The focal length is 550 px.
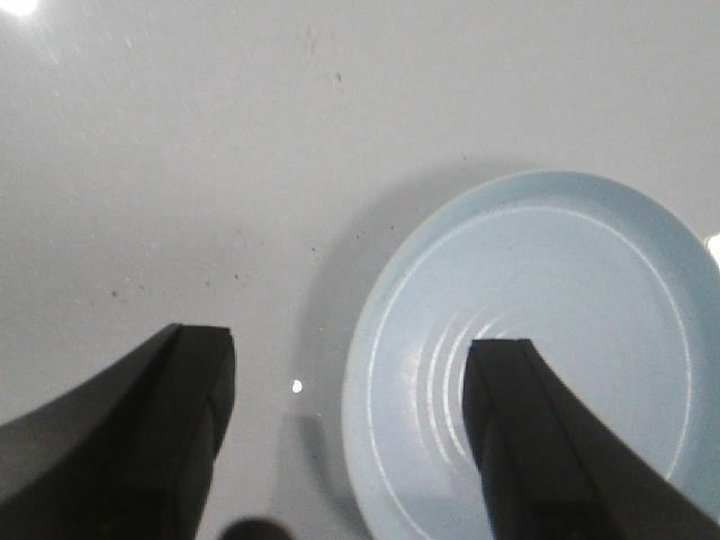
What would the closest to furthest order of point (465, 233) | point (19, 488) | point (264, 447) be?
point (19, 488), point (264, 447), point (465, 233)

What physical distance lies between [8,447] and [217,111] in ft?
0.510

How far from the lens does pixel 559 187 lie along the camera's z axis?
9.47 inches

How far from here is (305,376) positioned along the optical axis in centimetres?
21.4

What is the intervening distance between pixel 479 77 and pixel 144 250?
0.152 meters

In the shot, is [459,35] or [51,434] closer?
[51,434]

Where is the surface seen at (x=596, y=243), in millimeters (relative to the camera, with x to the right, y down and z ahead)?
(105, -1, 247)

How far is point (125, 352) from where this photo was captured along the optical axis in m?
0.199

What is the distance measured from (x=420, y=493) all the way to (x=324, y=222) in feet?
0.372

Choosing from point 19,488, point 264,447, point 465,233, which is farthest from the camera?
point 465,233

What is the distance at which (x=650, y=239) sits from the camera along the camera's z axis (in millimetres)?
253

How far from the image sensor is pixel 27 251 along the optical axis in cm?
19.2

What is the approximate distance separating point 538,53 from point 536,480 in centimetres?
21.0

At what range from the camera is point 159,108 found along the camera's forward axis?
0.202 m

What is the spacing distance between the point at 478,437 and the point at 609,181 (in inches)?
6.80

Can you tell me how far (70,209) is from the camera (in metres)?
0.195

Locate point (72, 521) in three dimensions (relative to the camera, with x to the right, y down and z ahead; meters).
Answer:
(-0.033, 0.032, 0.064)

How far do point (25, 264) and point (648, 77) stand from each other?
269 mm

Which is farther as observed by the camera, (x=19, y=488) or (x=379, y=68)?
(x=379, y=68)

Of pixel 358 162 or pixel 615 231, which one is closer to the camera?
pixel 358 162

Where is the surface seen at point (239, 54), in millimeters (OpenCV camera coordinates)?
(-46, -72, 210)

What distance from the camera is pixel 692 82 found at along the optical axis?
262 millimetres

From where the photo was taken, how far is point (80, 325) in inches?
7.70
